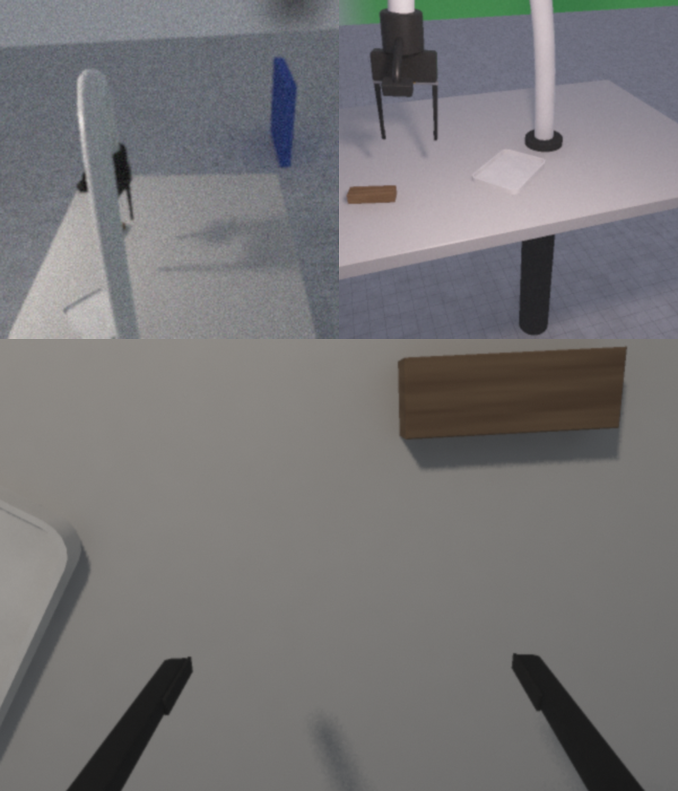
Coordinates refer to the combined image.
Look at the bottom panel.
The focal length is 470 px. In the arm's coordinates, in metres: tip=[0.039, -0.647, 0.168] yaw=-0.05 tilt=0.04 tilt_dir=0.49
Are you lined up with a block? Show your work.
Block: pixel (511, 392)
Spot straight below the gripper: (345, 561)
Offset right in the image ≈ 0.065 m
Offset up in the image ≈ 0.076 m
Image right, in the arm's axes = (cos(yaw), sin(yaw)) = (cos(-0.05), sin(-0.05)) = (0.999, -0.050)
Image up, in the arm's axes = (-sin(yaw), cos(yaw)) = (0.050, 0.999)
Move = offset right * image right + offset up * image up = 0.065 * (0.999, -0.050) + 0.076 * (0.050, 0.999) = (0.069, 0.073) m
Goal = tip + move = (0.039, -0.647) + (0.069, 0.073) = (0.108, -0.574) m
Distance to move = sqrt(0.069^2 + 0.073^2) = 0.100 m
Lined up (within 0.02 m)? 0.100 >= 0.02, so no
